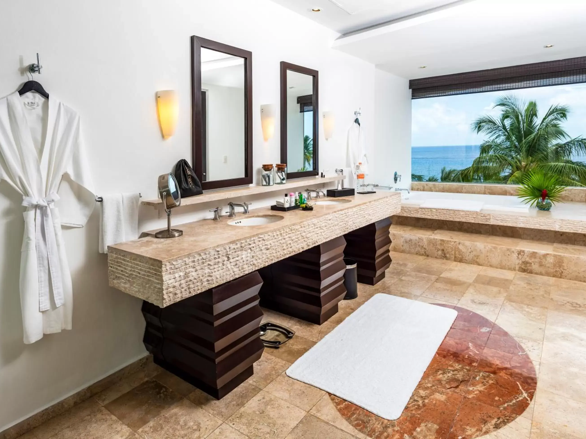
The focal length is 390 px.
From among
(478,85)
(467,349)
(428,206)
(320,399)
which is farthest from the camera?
(478,85)

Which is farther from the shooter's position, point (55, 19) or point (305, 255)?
point (305, 255)

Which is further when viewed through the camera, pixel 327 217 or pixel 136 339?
pixel 327 217

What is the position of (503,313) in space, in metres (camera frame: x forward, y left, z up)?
(3.17, -1.69, -0.76)

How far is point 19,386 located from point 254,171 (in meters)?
2.02

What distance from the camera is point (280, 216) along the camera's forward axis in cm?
283

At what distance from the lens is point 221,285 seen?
201 centimetres

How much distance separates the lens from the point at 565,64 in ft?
17.4

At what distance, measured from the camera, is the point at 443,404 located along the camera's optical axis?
6.66 ft

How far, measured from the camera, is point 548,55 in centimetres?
504

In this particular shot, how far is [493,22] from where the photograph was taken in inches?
135

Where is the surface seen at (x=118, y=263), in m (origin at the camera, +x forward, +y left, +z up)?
(1.95, 0.89, -0.23)

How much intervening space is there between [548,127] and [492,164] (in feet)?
3.71

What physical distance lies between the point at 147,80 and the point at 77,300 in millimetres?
1312

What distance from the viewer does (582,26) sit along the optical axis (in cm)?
368

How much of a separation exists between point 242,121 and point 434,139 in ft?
26.0

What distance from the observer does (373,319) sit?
9.99ft

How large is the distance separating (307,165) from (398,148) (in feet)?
10.1

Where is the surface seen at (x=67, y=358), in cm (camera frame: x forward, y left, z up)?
(202, 119, -74)

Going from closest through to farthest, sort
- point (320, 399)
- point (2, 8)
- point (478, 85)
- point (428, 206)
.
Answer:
point (2, 8) < point (320, 399) < point (428, 206) < point (478, 85)

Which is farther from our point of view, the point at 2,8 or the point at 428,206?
the point at 428,206

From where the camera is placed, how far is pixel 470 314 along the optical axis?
10.4 ft

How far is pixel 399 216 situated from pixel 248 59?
3.30 meters
